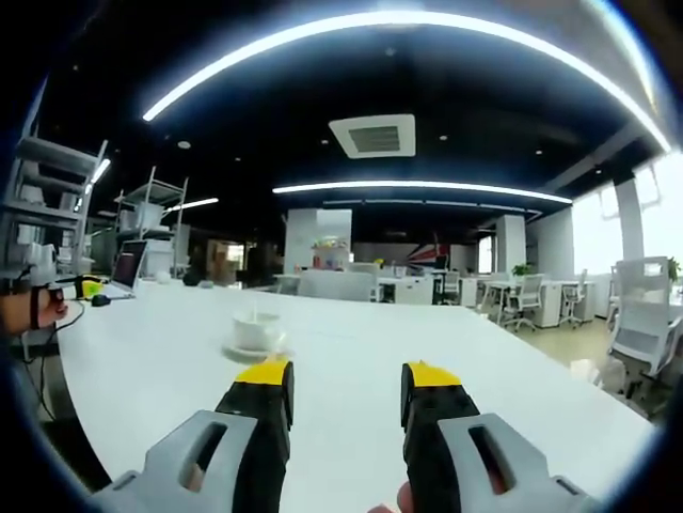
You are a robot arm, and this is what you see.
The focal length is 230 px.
How much farther from the camera is the spot at pixel (x=464, y=296) than the spot at pixel (x=467, y=150)? Answer in a sentence.
The spot at pixel (x=464, y=296) is more remote from the camera than the spot at pixel (x=467, y=150) by 2.39 m.

How much farther from the camera is the spot at pixel (x=337, y=245) than the spot at pixel (x=511, y=148)? Answer in a sentence.
The spot at pixel (x=337, y=245) is more remote from the camera than the spot at pixel (x=511, y=148) by 2.12 m.

How much farther from the camera is the spot at pixel (x=233, y=262) than the spot at pixel (x=507, y=385)? Answer in a sentence.
The spot at pixel (x=233, y=262) is more remote from the camera than the spot at pixel (x=507, y=385) by 4.75 m.

how far away is the spot at pixel (x=233, y=262) from the spot at pixel (x=337, y=245)
Answer in a sentence.
A string stretched from the spot at pixel (x=337, y=245) to the spot at pixel (x=233, y=262) would measure 2.69 m.

Tell me if the spot at pixel (x=438, y=244) is beyond 2.5 m from the camera. Return a boolean.
True

How distant is the spot at pixel (x=507, y=385) from the spot at pixel (x=511, y=148)? Answer in a sentence.
The distance separating the spot at pixel (x=511, y=148) and the spot at pixel (x=507, y=385) is roughly 3.34 m.

